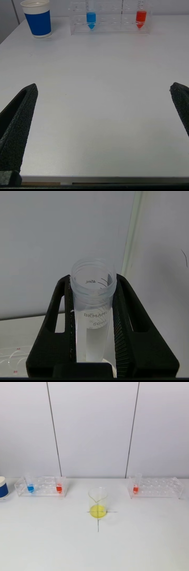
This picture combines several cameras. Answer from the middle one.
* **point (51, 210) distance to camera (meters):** 0.227
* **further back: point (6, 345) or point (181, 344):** point (6, 345)
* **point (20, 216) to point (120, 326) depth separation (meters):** 0.111
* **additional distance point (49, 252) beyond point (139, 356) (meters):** 0.191
